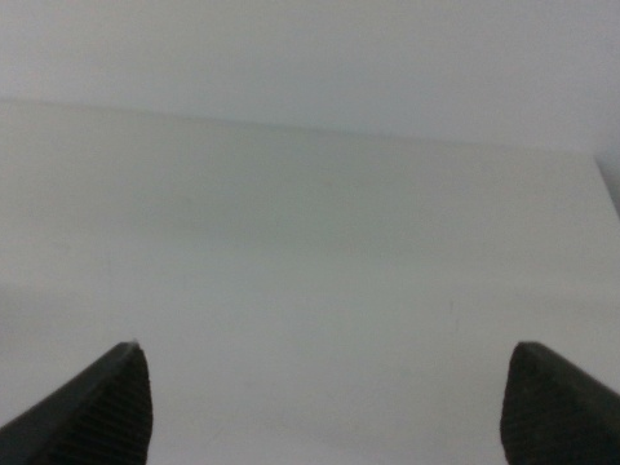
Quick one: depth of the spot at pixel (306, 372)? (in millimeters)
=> 375 millimeters
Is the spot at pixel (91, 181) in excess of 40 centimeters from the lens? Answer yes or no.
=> Yes
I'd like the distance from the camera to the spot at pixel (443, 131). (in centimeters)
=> 60.7 centimeters
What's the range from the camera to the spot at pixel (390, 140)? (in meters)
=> 0.609 meters
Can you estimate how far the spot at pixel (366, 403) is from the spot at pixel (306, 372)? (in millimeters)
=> 42 millimeters
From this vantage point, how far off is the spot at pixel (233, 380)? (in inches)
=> 14.4 inches
